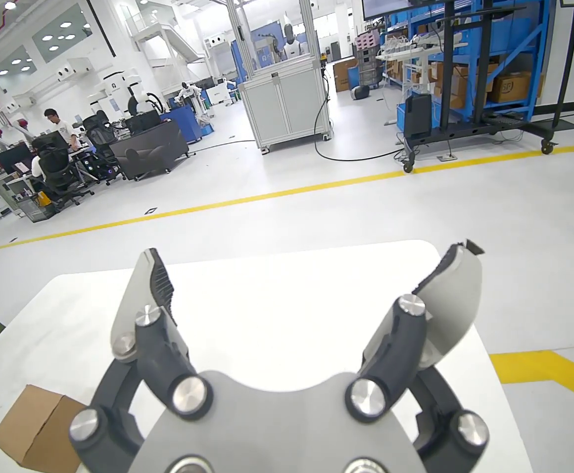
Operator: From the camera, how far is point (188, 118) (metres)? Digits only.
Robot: 3.63
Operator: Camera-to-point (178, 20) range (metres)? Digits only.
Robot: 5.61
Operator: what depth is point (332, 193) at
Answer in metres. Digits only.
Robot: 1.87
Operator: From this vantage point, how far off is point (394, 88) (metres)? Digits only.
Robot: 4.56
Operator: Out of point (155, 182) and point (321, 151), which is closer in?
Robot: point (321, 151)
